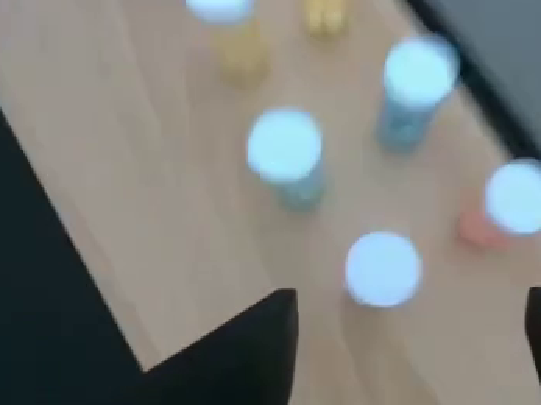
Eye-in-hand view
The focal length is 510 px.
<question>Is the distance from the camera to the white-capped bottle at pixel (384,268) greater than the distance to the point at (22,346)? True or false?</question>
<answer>False</answer>
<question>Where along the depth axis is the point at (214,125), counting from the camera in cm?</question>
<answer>25.5 centimetres</answer>
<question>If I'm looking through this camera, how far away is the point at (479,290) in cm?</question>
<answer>22.1 centimetres</answer>
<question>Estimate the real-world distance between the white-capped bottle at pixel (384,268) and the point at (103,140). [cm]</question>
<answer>15.7 centimetres</answer>
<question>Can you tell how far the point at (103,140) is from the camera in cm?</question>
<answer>26.0 centimetres</answer>
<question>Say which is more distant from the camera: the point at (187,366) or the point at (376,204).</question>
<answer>The point at (376,204)</answer>
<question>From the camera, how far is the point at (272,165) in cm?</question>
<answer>18.4 centimetres</answer>
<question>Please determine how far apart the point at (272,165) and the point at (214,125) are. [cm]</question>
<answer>8.0 centimetres</answer>
